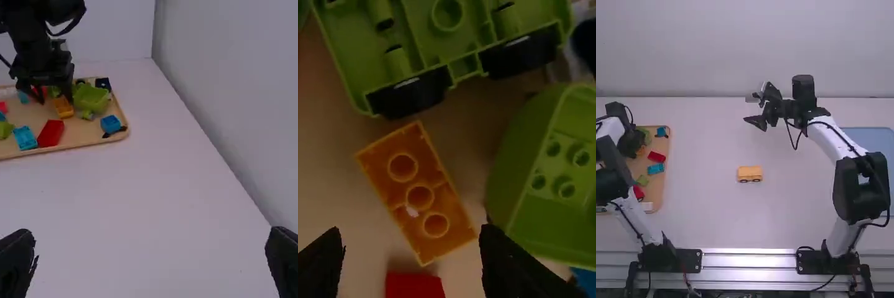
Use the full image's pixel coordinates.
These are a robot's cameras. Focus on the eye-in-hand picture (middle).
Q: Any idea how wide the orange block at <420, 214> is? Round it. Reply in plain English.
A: About 3 cm, judging by the image.
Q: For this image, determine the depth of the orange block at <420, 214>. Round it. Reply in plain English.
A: The depth is 12 cm.
